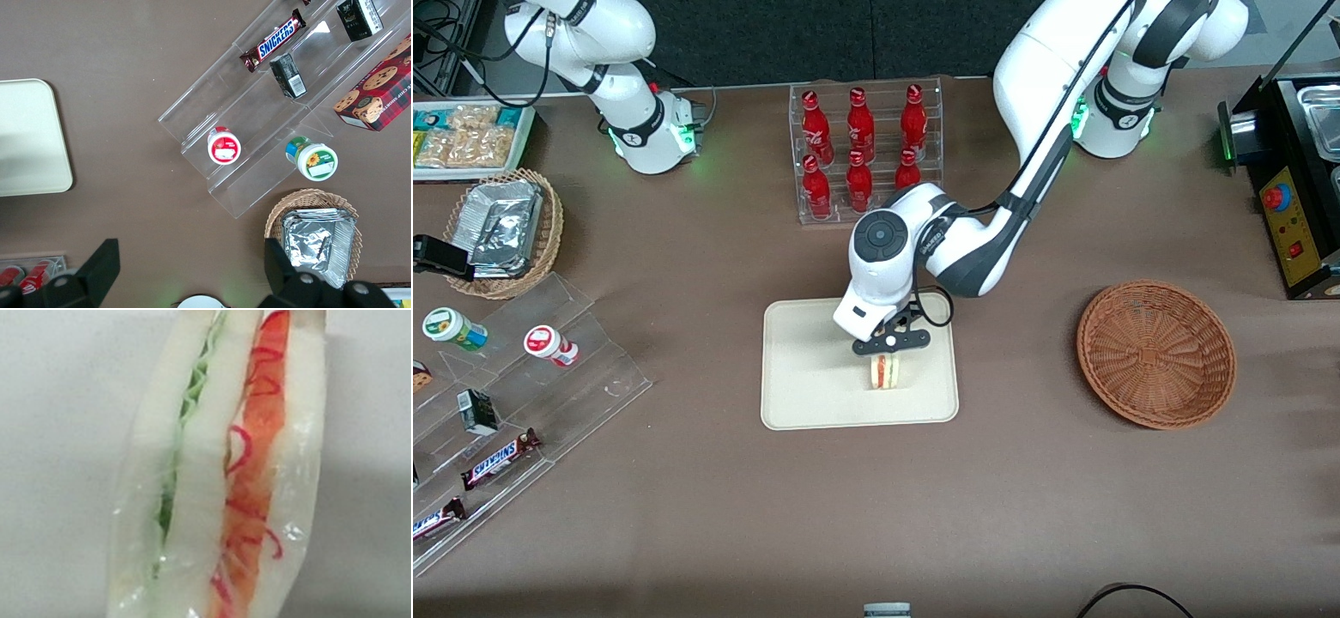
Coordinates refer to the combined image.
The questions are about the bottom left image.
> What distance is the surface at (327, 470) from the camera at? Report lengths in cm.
23 cm
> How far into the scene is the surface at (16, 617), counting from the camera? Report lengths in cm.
25 cm
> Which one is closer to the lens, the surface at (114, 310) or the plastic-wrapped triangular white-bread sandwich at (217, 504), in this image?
the plastic-wrapped triangular white-bread sandwich at (217, 504)
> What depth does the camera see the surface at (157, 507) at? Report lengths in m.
0.14 m
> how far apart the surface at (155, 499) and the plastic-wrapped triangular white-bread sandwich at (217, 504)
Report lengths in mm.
15 mm
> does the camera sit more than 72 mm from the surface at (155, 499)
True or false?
true
